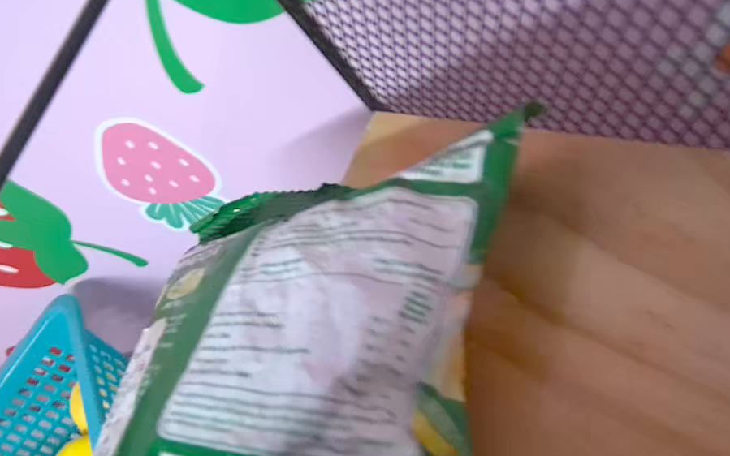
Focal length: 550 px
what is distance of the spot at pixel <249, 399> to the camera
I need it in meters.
0.092
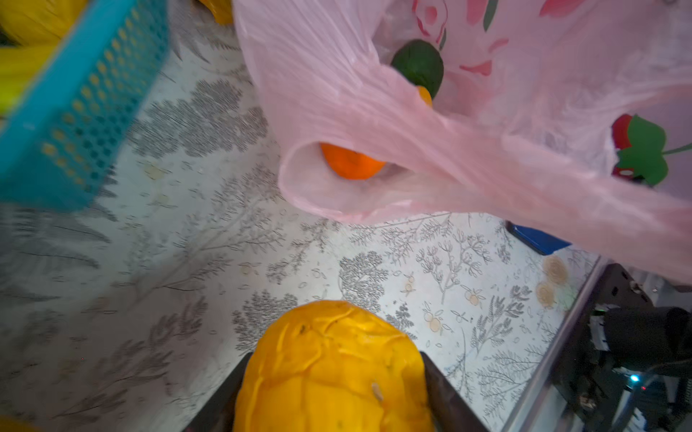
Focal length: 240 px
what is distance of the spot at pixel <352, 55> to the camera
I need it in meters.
0.119
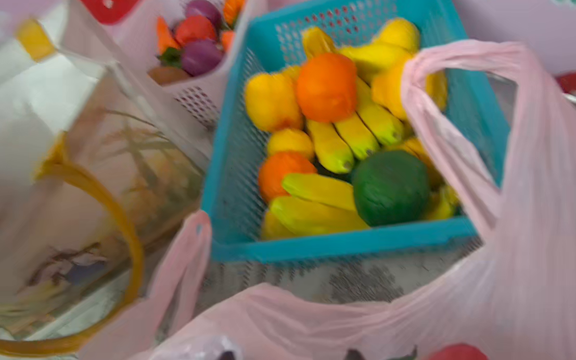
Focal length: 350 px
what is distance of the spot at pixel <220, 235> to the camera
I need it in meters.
0.316
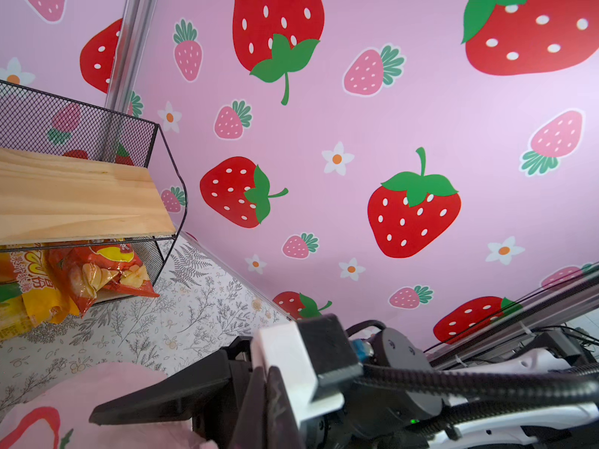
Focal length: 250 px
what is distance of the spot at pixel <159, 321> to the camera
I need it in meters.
0.442
